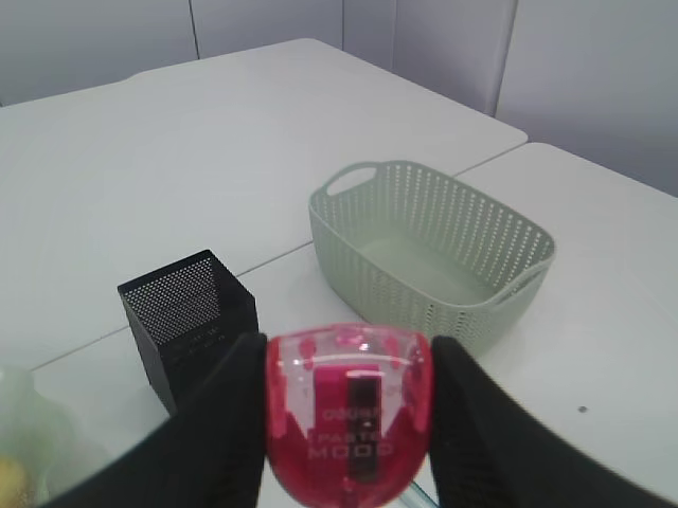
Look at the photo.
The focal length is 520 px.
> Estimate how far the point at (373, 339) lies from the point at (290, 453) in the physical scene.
0.028 m.
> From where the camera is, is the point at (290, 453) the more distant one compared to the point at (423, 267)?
No.
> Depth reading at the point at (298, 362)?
0.104 m.
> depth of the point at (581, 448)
0.393 m.
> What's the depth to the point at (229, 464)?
0.079 m.
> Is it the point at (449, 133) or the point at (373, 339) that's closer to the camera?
The point at (373, 339).
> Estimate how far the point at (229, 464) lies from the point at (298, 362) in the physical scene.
0.028 m.
